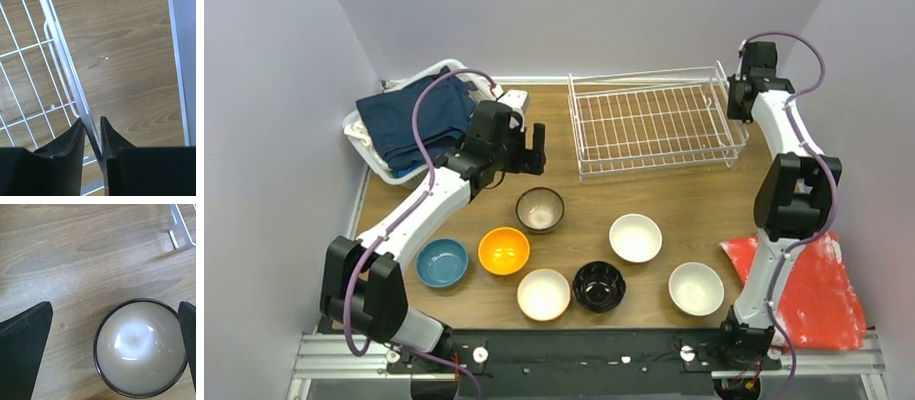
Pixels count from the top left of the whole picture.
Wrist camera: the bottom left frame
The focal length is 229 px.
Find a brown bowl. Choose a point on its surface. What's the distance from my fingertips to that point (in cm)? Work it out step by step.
Where the fingertips would meet: at (114, 307), depth ≈ 14.9 cm
Brown bowl: at (137, 349), depth ≈ 31.4 cm
Forward = object depth - fingertip depth = 31.4 - 14.9 = 16.5 cm
Right of the fingertips ≈ 2.5 cm
Down from the fingertips ≈ 7.9 cm
Straight-line distance = √(forward² + right² + down²) = √(16.5² + 2.5² + 7.9²) = 18.5 cm
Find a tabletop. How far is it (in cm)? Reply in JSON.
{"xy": [52, 211], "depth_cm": 30.5}
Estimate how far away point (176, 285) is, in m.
0.330
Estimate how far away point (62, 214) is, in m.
0.307
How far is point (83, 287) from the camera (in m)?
0.308
